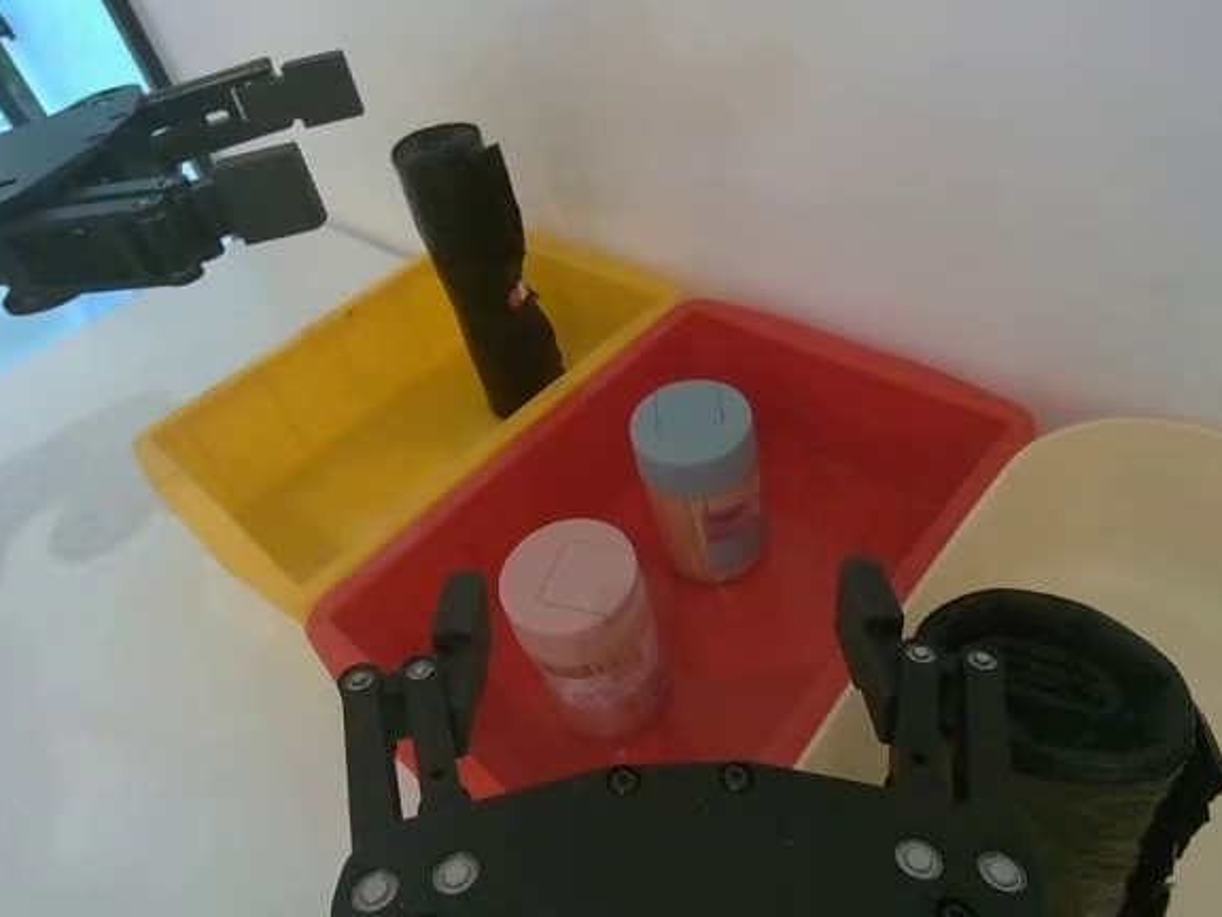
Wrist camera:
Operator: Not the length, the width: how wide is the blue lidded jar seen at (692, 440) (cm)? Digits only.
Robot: 4.4
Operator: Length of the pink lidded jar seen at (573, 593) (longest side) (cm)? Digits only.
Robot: 8.7
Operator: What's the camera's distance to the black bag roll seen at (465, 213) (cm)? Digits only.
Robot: 38.9
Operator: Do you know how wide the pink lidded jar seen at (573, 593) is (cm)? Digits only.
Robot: 4.4
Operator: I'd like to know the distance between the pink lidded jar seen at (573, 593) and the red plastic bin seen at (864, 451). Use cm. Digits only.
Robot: 17.2
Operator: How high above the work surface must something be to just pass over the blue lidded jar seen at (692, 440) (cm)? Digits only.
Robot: 8.5
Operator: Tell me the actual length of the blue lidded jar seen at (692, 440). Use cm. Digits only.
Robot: 8.9
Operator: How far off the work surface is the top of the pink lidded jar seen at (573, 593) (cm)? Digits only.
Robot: 8.5
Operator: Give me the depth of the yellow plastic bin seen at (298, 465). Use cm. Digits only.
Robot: 48.7
